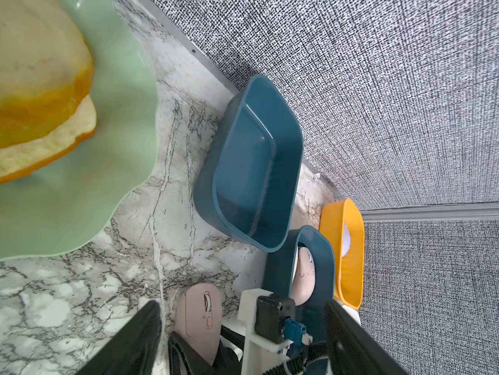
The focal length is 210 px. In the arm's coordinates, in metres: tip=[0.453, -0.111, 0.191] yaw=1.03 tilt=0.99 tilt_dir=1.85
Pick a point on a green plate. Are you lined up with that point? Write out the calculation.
Green plate: at (43, 214)
Going straight down, the gripper lands at: (114, 267)
Gap right in the image ≈ -0.061 m
Gap up in the image ≈ 0.046 m
Image right, in the arm's axes = (cos(yaw), sin(yaw)) = (cos(1.03), sin(1.03)) = (0.515, 0.857)
Image up, in the arm's axes = (-sin(yaw), cos(yaw)) = (-0.857, 0.515)
Move = gap right · image right + gap up · image up = -0.061 · (0.515, 0.857) + 0.046 · (-0.857, 0.515) = (-0.071, -0.029) m
New position = tip + move = (0.453, -0.111) + (-0.071, -0.029) = (0.382, -0.140) m
Length of the move = √((-0.071)² + (-0.029)²) = 0.077 m
Lined up (within 0.02 m)? 0.077 ≥ 0.02, so no
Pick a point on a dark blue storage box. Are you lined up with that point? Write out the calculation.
Dark blue storage box: at (245, 185)
Going straight down, the gripper lands at: (114, 267)
Gap right in the image ≈ 0.192 m
Gap up in the image ≈ 0.108 m
Image right, in the arm's axes = (cos(yaw), sin(yaw)) = (cos(1.03), sin(1.03)) = (0.515, 0.857)
Image up, in the arm's axes = (-sin(yaw), cos(yaw)) = (-0.857, 0.515)
Move = gap right · image right + gap up · image up = 0.192 · (0.515, 0.857) + 0.108 · (-0.857, 0.515) = (0.006, 0.220) m
New position = tip + move = (0.453, -0.111) + (0.006, 0.220) = (0.459, 0.109) m
Length of the move = √(0.006² + 0.220²) = 0.220 m
Lined up (within 0.02 m)? 0.220 ≥ 0.02, so no
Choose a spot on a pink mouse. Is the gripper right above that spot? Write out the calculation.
Pink mouse: at (303, 282)
Going straight down, the gripper lands at: (114, 267)
Gap right in the image ≈ 0.318 m
Gap up in the image ≈ -0.054 m
Image right, in the arm's axes = (cos(yaw), sin(yaw)) = (cos(1.03), sin(1.03)) = (0.515, 0.857)
Image up, in the arm's axes = (-sin(yaw), cos(yaw)) = (-0.857, 0.515)
Move = gap right · image right + gap up · image up = 0.318 · (0.515, 0.857) + (-0.054) · (-0.857, 0.515) = (0.210, 0.245) m
New position = tip + move = (0.453, -0.111) + (0.210, 0.245) = (0.663, 0.134) m
Length of the move = √(0.210² + 0.245²) = 0.323 m
Lined up (within 0.02 m)? 0.323 ≥ 0.02, so no
